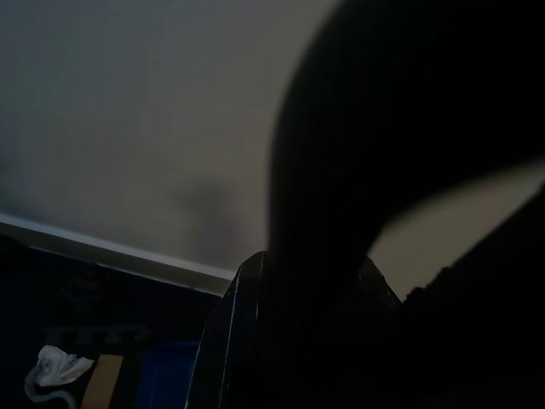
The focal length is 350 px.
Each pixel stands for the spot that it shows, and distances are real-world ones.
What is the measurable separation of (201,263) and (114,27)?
44.0 centimetres

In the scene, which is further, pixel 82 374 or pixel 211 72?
pixel 82 374

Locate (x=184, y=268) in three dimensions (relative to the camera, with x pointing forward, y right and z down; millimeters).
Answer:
(664, -168, 131)

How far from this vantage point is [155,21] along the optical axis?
0.986ft

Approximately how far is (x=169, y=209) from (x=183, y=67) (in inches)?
9.89

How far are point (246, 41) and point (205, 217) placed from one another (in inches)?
11.42

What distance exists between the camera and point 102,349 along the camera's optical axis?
2.027 ft

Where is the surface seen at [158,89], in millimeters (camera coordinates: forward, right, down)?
(357, -117, -116)

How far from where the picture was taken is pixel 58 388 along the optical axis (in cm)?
57.8

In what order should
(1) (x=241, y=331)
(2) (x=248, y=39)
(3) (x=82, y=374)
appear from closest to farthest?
(1) (x=241, y=331) → (2) (x=248, y=39) → (3) (x=82, y=374)

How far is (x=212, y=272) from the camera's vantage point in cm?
66.3

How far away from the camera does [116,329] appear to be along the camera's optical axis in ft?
2.115

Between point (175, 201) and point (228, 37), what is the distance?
0.897 ft

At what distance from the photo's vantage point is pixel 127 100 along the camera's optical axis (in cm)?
37.8

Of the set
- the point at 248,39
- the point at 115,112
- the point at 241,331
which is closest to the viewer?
the point at 241,331

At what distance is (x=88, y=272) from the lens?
66.1 centimetres

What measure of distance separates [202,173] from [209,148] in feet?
0.158

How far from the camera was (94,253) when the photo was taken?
2.226ft

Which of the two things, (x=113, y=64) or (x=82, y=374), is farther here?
(x=82, y=374)

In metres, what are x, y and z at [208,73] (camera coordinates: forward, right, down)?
(0.330, -0.061, -0.122)

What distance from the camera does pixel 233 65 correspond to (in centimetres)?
31.7

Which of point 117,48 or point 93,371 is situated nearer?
point 117,48

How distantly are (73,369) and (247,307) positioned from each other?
0.673 metres
